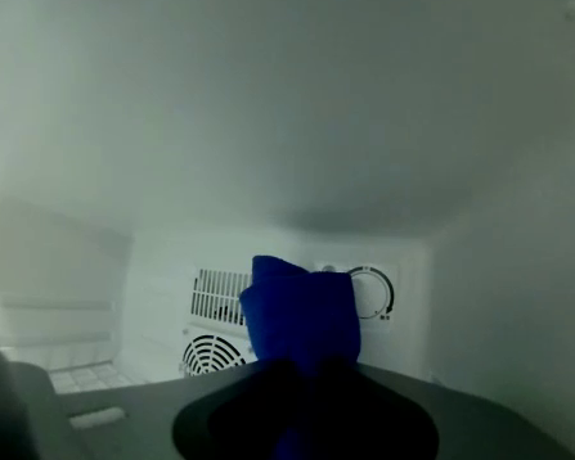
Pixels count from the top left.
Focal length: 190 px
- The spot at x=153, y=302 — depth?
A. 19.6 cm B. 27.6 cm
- A
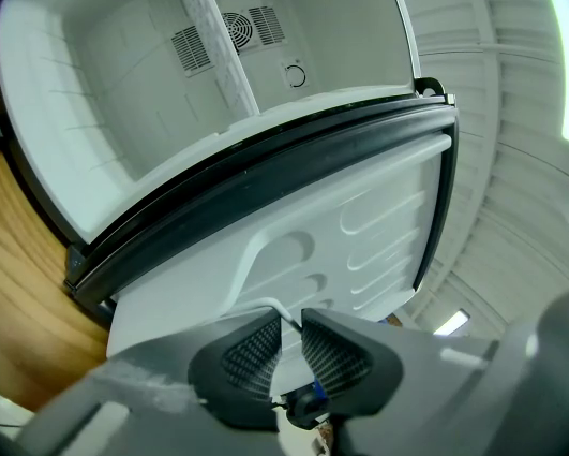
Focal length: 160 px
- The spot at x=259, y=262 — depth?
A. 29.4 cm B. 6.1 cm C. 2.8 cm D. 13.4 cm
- D
